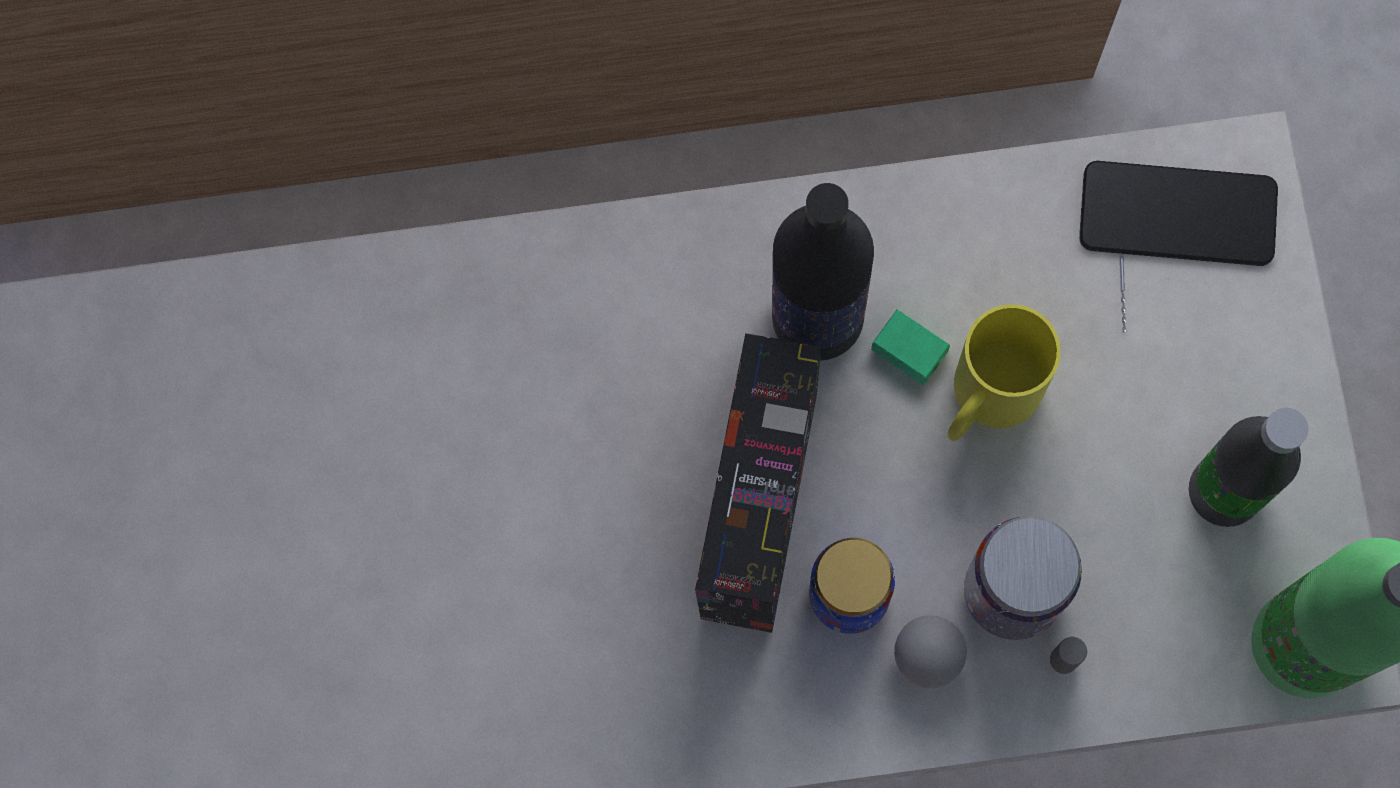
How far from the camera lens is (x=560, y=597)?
1.90 metres

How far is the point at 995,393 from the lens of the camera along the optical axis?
71.55 inches

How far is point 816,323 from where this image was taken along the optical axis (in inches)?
71.94

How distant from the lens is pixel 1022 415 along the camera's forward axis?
6.208 ft

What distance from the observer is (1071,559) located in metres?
1.77

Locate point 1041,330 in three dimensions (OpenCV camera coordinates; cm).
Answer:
(26.8, -5.0, 185.2)

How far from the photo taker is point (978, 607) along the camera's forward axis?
1832 mm

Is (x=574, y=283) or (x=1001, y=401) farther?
(x=574, y=283)

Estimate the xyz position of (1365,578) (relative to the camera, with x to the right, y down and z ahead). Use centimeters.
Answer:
(45.4, 12.6, 161.4)

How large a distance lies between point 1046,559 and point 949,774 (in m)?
0.97

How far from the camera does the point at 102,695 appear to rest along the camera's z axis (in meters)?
1.89

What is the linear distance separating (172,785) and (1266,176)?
1.02 metres

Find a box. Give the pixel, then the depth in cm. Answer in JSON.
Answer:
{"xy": [758, 483], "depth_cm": 175.6}

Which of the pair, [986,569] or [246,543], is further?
[246,543]

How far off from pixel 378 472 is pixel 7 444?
1.011ft

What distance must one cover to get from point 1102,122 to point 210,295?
1291 mm

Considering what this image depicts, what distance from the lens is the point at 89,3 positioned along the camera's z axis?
2297 mm

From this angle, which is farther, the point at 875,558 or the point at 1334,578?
the point at 875,558
